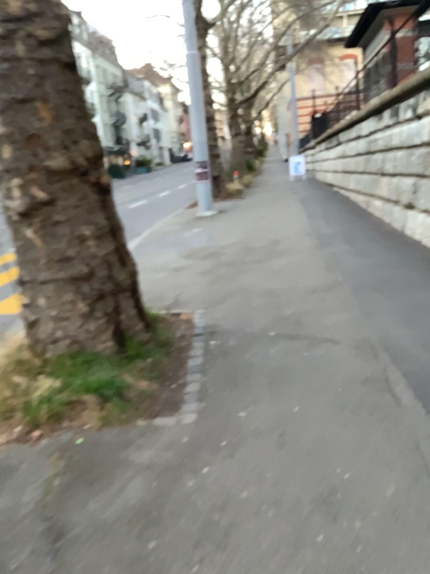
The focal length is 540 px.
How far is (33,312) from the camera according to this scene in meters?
3.85

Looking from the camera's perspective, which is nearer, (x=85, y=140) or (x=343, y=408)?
(x=343, y=408)

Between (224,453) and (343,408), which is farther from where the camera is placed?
(343,408)

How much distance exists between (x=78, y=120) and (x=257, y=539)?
2.97m

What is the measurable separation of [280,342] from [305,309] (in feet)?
2.52

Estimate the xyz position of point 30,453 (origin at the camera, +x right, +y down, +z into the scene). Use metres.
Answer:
(-1.03, 0.93, 3.02)

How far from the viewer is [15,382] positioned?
3.67m

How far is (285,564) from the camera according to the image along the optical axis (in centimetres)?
201

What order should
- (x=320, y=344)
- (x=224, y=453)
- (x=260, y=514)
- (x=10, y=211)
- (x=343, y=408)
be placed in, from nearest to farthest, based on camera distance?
(x=260, y=514) → (x=224, y=453) → (x=343, y=408) → (x=10, y=211) → (x=320, y=344)

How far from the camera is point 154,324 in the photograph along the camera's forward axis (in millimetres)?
4887

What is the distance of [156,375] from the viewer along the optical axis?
393 cm

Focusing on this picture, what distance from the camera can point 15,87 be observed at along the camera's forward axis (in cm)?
355

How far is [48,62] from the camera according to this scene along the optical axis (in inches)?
143

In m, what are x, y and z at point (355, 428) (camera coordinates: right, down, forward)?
(0.75, 0.75, 2.90)

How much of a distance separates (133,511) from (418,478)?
1275mm

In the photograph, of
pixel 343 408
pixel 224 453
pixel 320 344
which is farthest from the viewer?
pixel 320 344

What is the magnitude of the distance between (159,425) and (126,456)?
1.15 ft

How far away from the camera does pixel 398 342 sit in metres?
4.01

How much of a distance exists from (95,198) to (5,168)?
66 cm

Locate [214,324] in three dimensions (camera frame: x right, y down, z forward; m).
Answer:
(0.00, 0.34, 4.85)

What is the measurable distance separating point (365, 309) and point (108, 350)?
2.26m

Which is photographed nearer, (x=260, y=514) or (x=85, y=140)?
(x=260, y=514)

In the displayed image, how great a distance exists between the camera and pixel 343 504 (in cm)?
231
